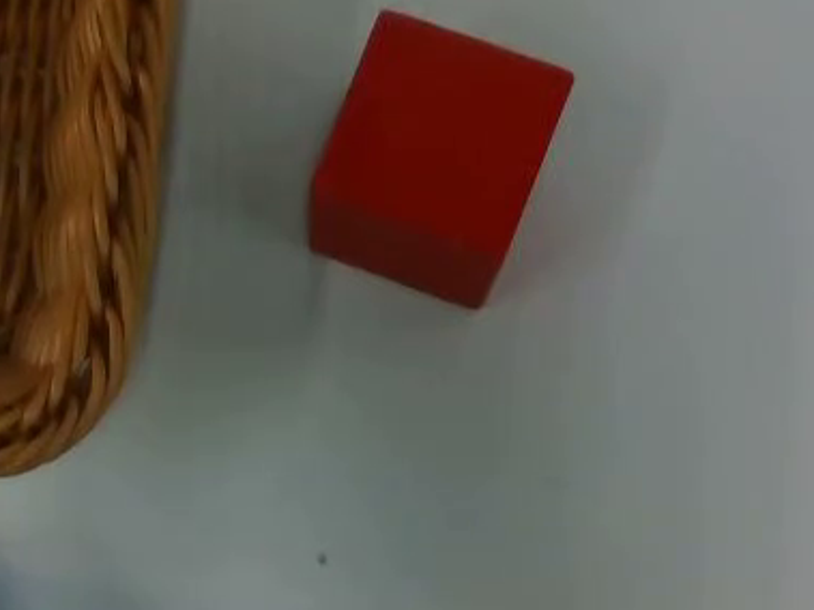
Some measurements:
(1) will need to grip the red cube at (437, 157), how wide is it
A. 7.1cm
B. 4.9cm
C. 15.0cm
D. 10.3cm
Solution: B
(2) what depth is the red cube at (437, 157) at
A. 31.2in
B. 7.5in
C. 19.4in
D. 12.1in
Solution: D
